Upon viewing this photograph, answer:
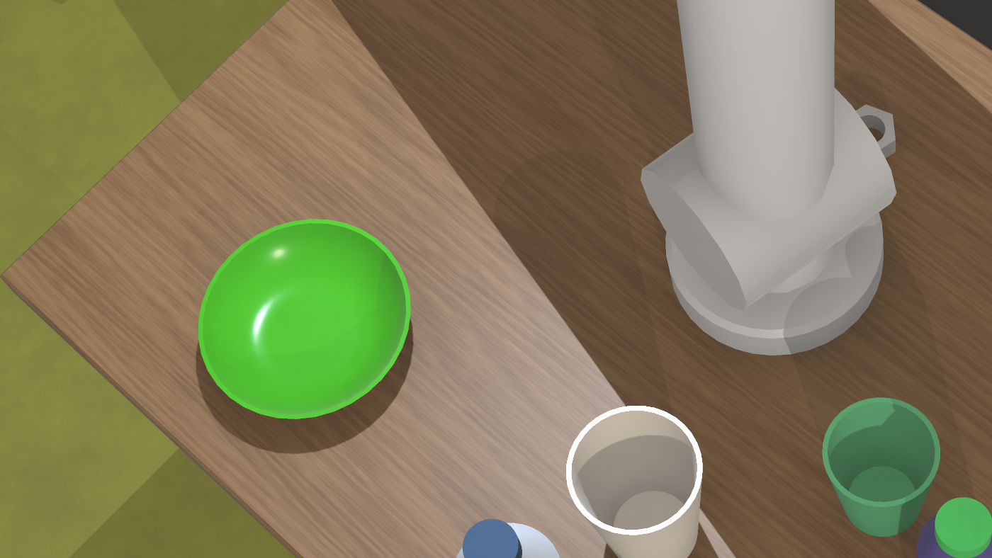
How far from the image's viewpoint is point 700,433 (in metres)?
1.372

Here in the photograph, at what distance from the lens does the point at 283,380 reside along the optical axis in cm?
142.9

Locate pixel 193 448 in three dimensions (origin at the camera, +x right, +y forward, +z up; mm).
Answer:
(-194, 1424, -109)

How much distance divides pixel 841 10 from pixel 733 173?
0.992ft

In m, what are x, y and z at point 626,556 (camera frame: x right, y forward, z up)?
(0.076, 1.307, -0.163)

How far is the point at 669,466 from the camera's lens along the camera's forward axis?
1.319 m

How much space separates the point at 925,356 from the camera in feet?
4.491

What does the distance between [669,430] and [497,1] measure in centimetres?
38.8

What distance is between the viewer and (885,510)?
125.6 cm

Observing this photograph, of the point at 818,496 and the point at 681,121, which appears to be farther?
the point at 681,121

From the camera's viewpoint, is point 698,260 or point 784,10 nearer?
point 784,10

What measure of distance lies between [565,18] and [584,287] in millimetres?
202

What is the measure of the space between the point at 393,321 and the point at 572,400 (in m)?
0.126

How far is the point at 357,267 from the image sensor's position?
4.742 feet

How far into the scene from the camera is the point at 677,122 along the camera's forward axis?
1465mm

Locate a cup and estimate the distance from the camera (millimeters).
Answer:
(881, 463), 1337 millimeters

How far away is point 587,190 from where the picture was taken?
1455 mm

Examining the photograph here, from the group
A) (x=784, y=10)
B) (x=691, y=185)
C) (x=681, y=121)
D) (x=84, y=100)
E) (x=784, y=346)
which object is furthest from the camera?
(x=84, y=100)
